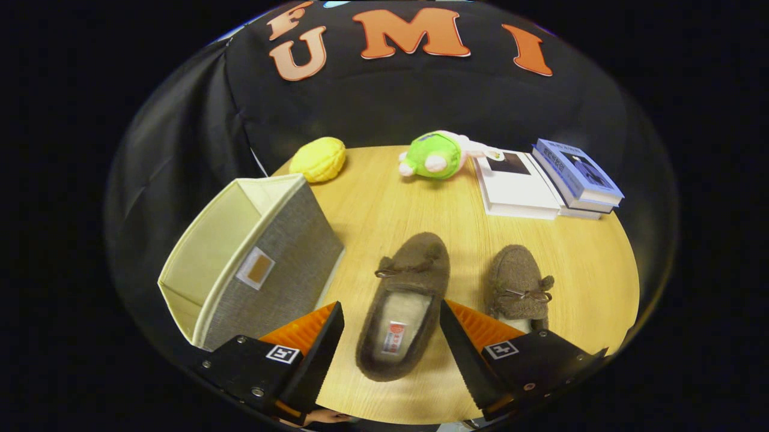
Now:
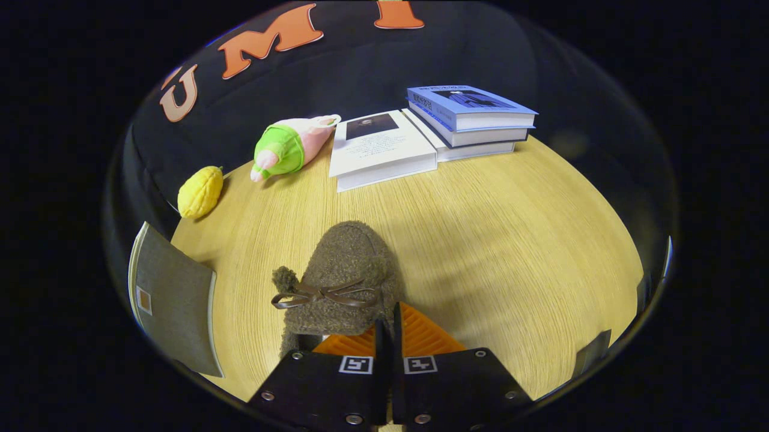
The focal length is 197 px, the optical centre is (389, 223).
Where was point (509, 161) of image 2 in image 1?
[595, 227]
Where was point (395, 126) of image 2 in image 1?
[527, 171]
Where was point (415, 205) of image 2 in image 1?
[541, 243]
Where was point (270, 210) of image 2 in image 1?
[418, 208]
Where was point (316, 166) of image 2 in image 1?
[458, 181]
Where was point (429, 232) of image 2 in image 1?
[546, 264]
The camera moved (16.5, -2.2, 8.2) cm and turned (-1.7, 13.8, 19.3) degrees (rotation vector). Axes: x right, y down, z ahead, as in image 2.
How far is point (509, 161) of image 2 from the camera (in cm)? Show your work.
Match in image 1: (595, 227)
Lens distortion: too large to triangulate
Depth by eye ~ 28.2 cm
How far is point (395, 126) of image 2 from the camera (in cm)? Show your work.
Match in image 1: (527, 171)
Lens distortion: too large to triangulate
Depth by eye ~ 35.1 cm
